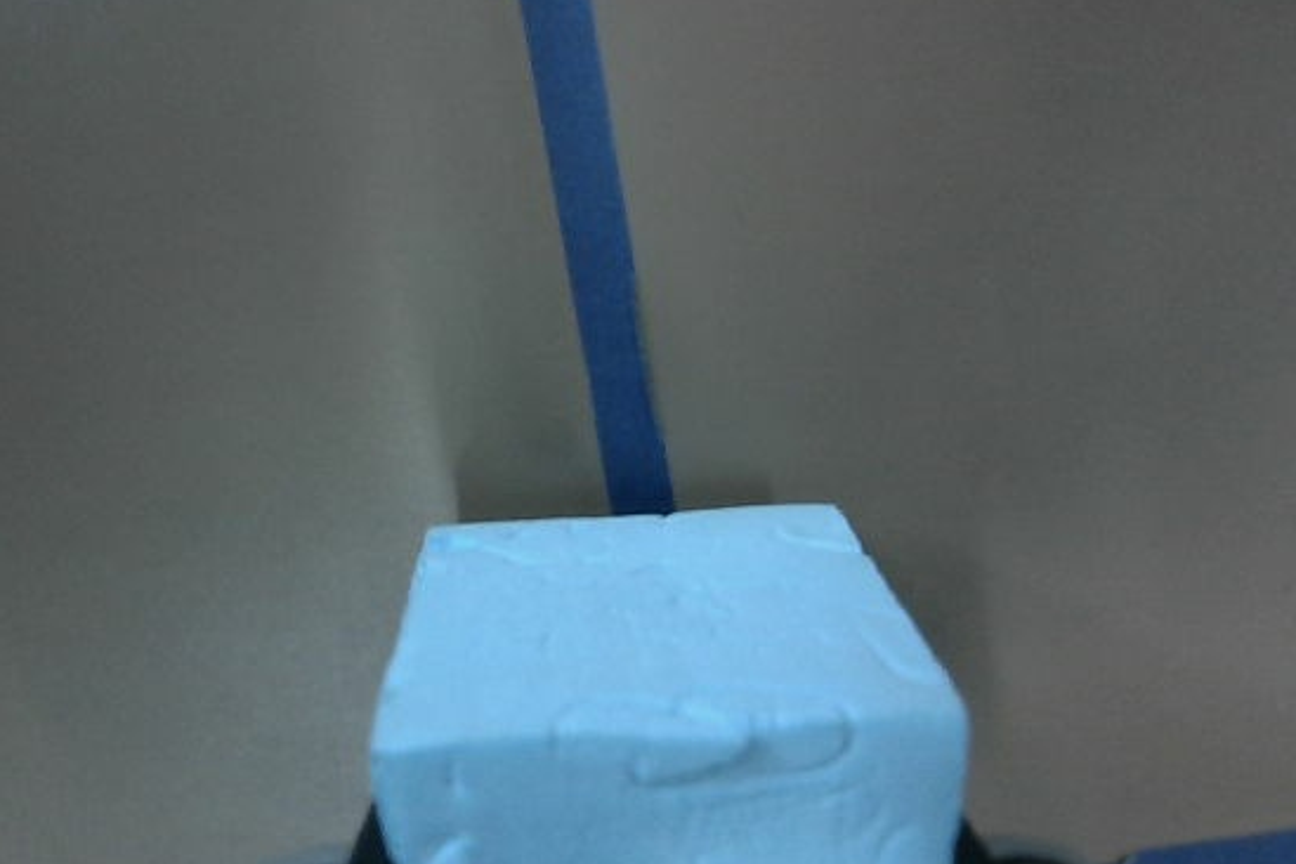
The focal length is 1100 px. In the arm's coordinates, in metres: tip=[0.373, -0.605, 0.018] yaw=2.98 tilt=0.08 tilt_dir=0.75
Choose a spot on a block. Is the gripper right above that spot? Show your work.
Block: pixel (678, 730)
Going straight down, the gripper lands at: (646, 780)
Gap right in the image ≈ 0.004 m
Gap up in the image ≈ 0.028 m
Image right, in the arm's axes = (cos(yaw), sin(yaw)) = (cos(2.98), sin(2.98)) = (-0.987, 0.161)
Image up, in the arm's axes = (-sin(yaw), cos(yaw)) = (-0.161, -0.987)
Move = gap right * image right + gap up * image up = 0.004 * (-0.987, 0.161) + 0.028 * (-0.161, -0.987) = (-0.008, -0.027) m
Goal = tip + move = (0.373, -0.605) + (-0.008, -0.027) = (0.365, -0.632) m
Length of the move = sqrt((-0.008)^2 + (-0.027)^2) = 0.028 m
Lined up (within 0.02 m)? 0.028 >= 0.02, so no
